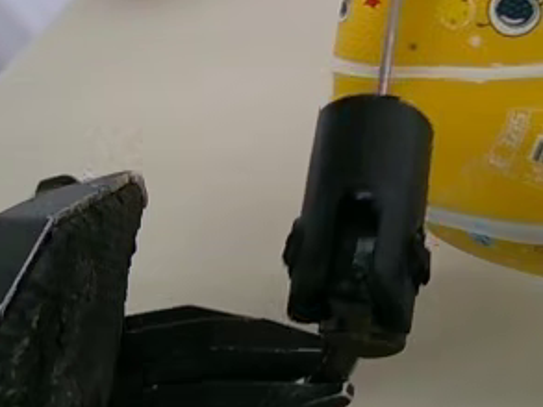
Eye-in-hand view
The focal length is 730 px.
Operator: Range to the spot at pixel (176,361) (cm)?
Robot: 16.6 cm.
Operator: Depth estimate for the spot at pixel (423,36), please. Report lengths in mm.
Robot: 237 mm.
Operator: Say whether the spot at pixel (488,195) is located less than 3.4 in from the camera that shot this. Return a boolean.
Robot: False
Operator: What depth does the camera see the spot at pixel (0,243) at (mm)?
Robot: 73 mm.
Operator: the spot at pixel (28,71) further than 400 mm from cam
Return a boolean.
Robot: True
